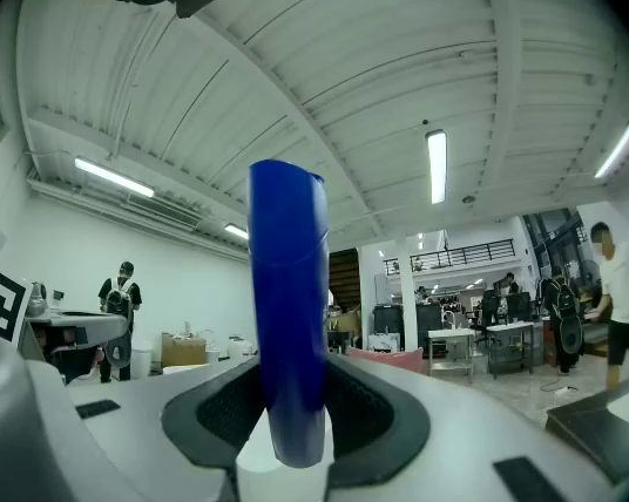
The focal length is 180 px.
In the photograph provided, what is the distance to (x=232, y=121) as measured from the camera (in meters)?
1.483

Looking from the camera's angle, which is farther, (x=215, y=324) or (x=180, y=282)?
(x=215, y=324)

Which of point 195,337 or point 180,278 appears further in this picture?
point 180,278

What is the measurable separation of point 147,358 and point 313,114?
3.813 m

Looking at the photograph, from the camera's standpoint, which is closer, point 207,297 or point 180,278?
point 180,278

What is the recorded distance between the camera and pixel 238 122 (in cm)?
151.1

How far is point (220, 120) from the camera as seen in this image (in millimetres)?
1441

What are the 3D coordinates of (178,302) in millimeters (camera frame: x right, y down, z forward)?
(-2760, 1014, 2916)

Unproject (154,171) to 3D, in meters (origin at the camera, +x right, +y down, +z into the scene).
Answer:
(-1.969, -1.054, 1.629)

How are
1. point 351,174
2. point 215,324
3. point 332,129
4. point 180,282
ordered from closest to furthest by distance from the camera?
point 332,129 < point 351,174 < point 180,282 < point 215,324

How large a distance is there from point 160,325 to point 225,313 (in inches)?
61.17

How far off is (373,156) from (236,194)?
2031mm

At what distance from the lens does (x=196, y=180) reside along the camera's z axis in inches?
83.71

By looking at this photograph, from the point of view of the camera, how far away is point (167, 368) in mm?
1074

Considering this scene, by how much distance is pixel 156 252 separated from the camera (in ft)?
8.966

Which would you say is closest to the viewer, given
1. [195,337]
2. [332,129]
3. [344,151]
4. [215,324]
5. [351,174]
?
[332,129]

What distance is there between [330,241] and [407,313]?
231.2 centimetres

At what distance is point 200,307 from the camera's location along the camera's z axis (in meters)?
3.276

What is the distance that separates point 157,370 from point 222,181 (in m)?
3.506

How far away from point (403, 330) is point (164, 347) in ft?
14.904

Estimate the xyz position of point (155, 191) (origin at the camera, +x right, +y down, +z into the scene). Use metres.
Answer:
(-2.545, -1.033, 2.178)

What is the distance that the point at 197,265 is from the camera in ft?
11.299

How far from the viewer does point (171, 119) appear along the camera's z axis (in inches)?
49.96
